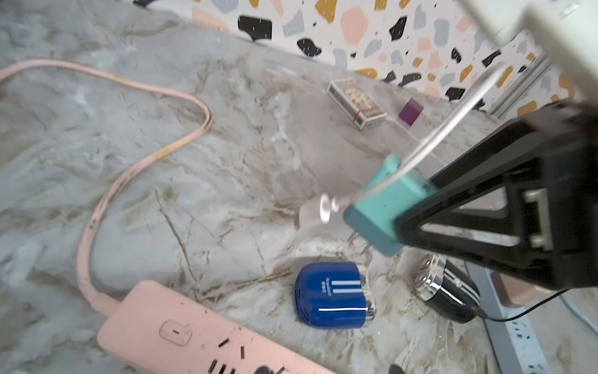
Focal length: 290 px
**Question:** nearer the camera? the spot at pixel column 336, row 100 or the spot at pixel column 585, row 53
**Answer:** the spot at pixel column 585, row 53

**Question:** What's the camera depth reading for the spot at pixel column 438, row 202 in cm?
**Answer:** 14.2 centimetres

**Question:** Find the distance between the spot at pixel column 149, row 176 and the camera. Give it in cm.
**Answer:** 28.2 centimetres

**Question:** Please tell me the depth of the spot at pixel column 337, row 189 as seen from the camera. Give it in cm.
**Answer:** 35.8 centimetres

